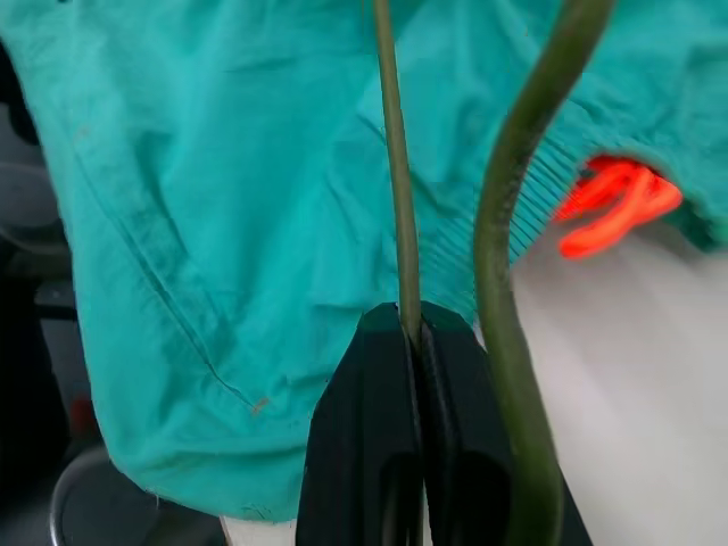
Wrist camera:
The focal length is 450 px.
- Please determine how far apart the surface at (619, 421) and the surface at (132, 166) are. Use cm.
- Approximately 20.0 centimeters
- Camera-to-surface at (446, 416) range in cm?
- Approximately 6.2 centimeters
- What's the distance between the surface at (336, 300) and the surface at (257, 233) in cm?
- Approximately 3.6 centimeters
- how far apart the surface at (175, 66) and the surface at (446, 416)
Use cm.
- Approximately 17.2 centimeters
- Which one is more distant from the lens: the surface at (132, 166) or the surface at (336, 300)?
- The surface at (132, 166)
